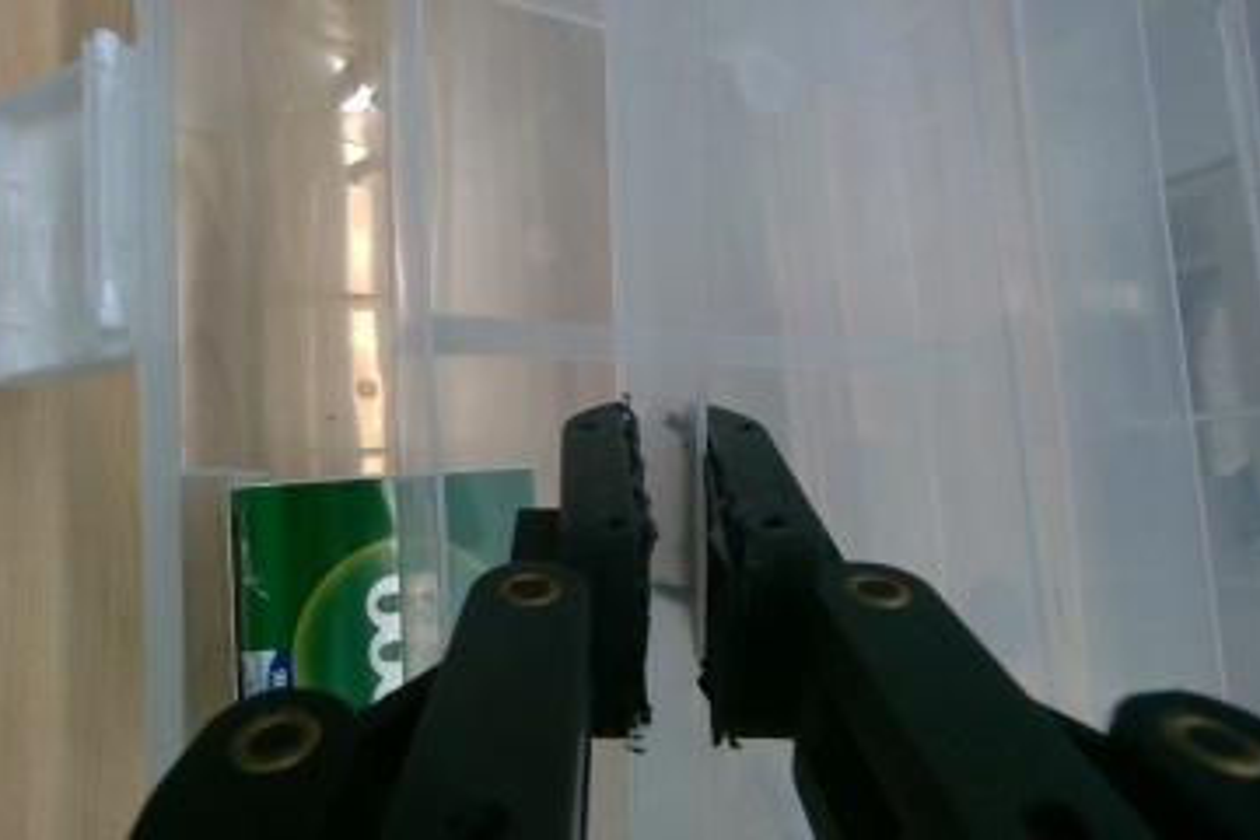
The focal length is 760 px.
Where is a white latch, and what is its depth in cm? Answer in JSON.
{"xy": [54, 211], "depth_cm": 17.5}
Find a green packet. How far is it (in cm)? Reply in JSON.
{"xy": [316, 558], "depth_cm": 17.3}
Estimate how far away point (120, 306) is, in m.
0.15
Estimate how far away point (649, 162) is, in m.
0.13
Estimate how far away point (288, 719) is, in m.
0.06
